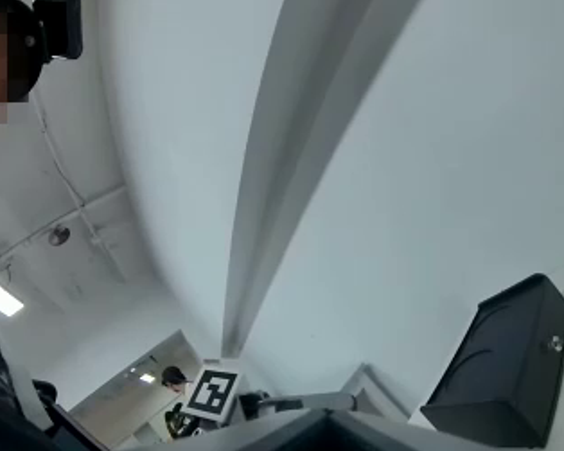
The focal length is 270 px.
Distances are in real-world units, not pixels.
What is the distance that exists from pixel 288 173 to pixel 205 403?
0.738 metres

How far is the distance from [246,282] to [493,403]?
151.0cm

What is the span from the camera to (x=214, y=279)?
1.543 meters

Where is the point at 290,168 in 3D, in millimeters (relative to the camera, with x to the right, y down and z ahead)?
(24, -184, 875)

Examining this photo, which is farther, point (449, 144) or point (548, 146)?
point (449, 144)

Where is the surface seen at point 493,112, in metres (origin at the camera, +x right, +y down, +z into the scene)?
(0.353, -0.216, 0.381)

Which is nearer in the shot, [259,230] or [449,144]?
[449,144]

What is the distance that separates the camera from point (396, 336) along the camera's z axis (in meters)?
0.811

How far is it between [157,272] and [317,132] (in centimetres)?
388.7

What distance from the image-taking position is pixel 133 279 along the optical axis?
398.7cm

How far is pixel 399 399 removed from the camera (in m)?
0.940

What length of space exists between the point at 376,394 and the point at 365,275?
0.585 m

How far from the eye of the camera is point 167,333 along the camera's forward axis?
3584 mm

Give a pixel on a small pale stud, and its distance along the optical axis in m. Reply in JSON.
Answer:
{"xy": [557, 344], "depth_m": 0.206}

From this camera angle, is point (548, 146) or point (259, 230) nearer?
point (548, 146)

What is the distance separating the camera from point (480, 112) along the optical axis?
1.306 ft

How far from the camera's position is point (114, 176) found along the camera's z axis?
2575 millimetres

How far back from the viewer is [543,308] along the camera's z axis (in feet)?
0.796
